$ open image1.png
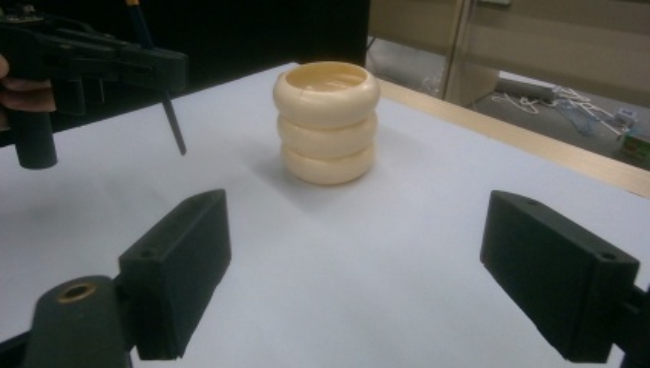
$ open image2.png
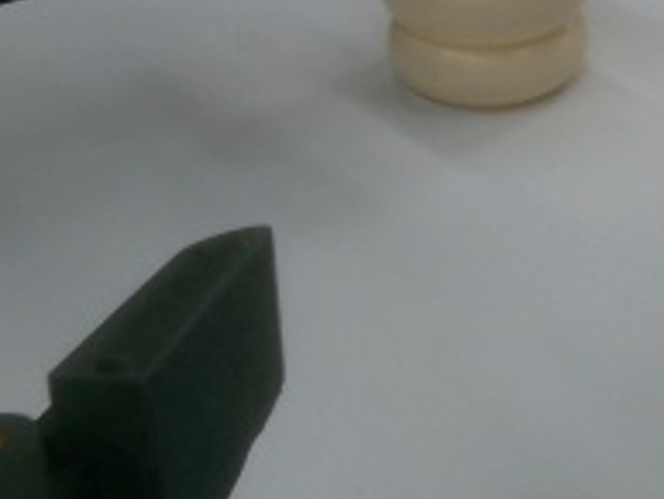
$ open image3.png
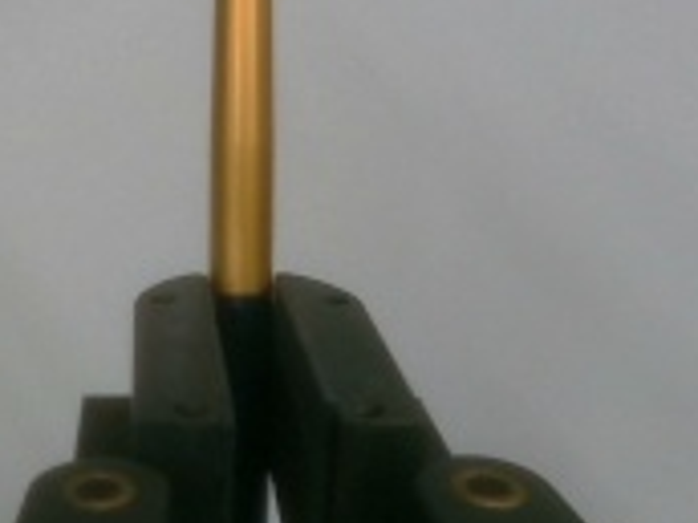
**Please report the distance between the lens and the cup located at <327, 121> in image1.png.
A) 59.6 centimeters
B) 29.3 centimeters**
B) 29.3 centimeters

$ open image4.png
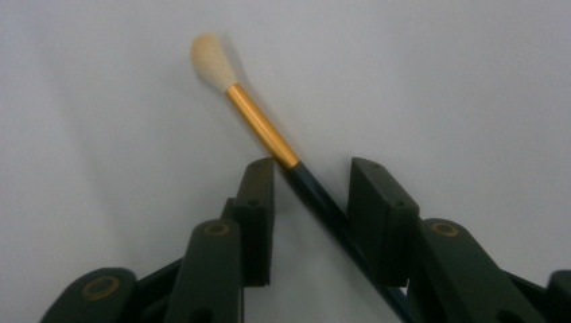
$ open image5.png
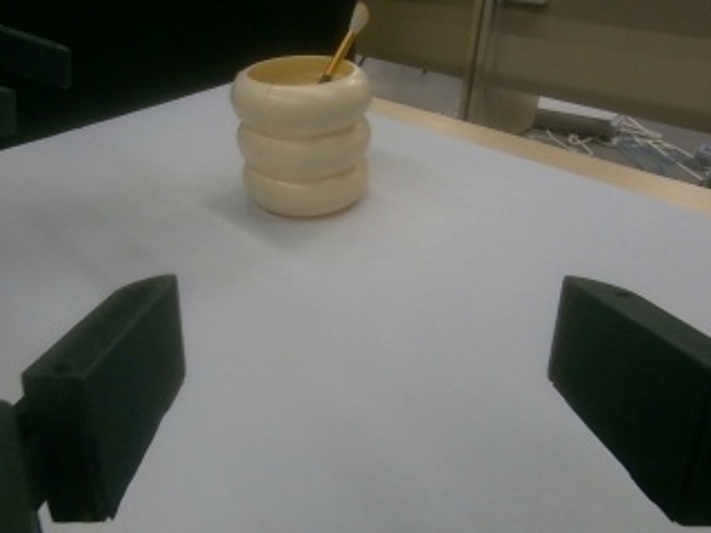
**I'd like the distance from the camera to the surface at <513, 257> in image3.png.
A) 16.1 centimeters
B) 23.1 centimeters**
B) 23.1 centimeters

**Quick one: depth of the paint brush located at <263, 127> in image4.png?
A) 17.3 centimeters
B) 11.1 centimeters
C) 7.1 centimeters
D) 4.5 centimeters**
B) 11.1 centimeters

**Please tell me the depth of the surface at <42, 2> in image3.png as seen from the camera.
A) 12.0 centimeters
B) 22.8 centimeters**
B) 22.8 centimeters

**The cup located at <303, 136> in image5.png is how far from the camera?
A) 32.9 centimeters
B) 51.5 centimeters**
A) 32.9 centimeters

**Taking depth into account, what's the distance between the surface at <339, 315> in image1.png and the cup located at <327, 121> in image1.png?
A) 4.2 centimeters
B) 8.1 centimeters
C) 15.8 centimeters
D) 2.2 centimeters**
C) 15.8 centimeters

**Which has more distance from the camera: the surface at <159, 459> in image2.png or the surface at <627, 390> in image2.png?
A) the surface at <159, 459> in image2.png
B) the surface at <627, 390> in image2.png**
B) the surface at <627, 390> in image2.png

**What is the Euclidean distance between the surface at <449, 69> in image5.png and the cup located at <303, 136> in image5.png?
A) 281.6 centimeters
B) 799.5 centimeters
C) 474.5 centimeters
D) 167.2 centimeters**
D) 167.2 centimeters

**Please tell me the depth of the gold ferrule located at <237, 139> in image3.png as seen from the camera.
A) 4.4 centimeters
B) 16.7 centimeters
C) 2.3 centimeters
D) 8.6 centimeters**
D) 8.6 centimeters

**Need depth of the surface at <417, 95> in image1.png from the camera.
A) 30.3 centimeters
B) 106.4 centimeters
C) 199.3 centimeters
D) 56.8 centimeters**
D) 56.8 centimeters

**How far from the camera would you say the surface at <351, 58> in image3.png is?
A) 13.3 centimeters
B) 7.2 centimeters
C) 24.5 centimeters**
C) 24.5 centimeters

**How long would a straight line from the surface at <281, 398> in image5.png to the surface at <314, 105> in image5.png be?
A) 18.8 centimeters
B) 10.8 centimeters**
A) 18.8 centimeters

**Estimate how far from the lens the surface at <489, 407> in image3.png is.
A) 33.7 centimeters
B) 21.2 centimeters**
B) 21.2 centimeters

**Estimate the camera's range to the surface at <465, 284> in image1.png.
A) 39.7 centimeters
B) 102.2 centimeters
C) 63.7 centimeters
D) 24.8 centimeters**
D) 24.8 centimeters

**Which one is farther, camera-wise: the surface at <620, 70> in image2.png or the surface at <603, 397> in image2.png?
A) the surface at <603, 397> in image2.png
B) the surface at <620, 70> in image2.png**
B) the surface at <620, 70> in image2.png

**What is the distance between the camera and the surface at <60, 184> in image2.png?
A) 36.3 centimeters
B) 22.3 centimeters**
A) 36.3 centimeters

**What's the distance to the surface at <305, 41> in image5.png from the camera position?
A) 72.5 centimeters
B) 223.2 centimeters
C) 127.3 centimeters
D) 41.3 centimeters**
C) 127.3 centimeters

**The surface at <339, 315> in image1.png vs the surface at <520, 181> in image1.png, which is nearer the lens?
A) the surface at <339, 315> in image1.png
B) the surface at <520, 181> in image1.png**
A) the surface at <339, 315> in image1.png

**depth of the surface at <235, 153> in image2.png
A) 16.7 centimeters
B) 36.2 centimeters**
B) 36.2 centimeters

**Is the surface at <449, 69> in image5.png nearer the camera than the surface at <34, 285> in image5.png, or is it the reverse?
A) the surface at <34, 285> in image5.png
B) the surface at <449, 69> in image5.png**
A) the surface at <34, 285> in image5.png

